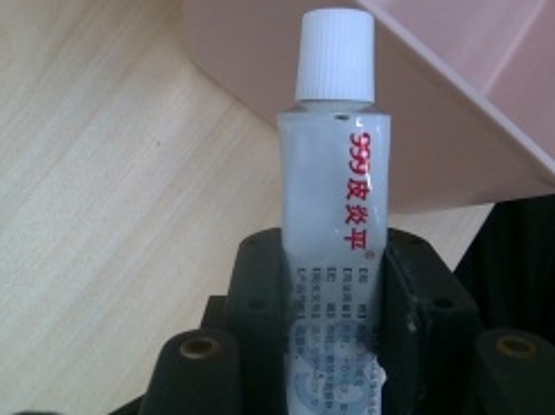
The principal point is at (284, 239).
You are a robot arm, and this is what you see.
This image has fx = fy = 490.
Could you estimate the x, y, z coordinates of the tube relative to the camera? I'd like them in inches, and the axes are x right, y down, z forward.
(0.4, -0.8, 3.5)
